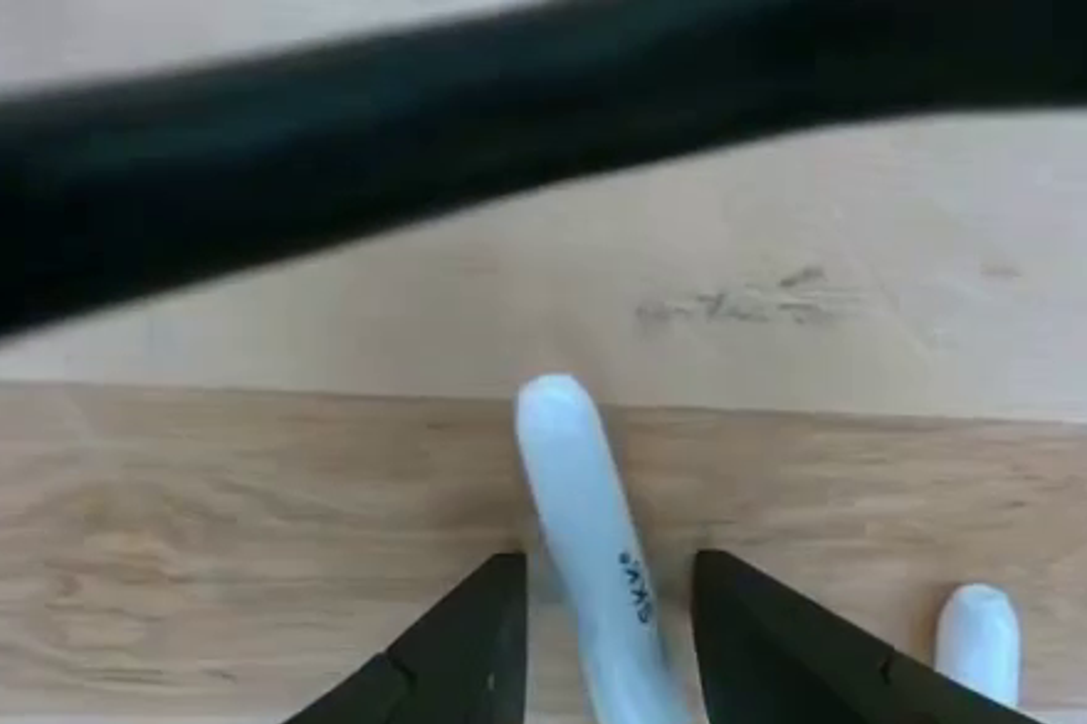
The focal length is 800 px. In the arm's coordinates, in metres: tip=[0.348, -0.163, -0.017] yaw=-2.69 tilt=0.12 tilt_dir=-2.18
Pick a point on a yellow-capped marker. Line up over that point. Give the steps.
Yellow-capped marker: at (599, 594)
Spot straight below the gripper: (617, 591)
Error right in the image ≈ -0.005 m
Error up in the image ≈ 0.004 m
Image right, in the arm's axes = (cos(yaw), sin(yaw)) = (cos(-2.69), sin(-2.69)) = (-0.900, -0.436)
Image up, in the arm's axes = (-sin(yaw), cos(yaw)) = (0.436, -0.900)
Move = error right × image right + error up × image up = -0.005 × (-0.900, -0.436) + 0.004 × (0.436, -0.900) = (0.006, -0.001) m
Goal = tip + move = (0.348, -0.163) + (0.006, -0.001) = (0.354, -0.164) m
Distance to move = √(0.006² + (-0.001)²) = 0.006 m
Lined up to begin with (within 0.02 m)? 0.006 < 0.02, so yes
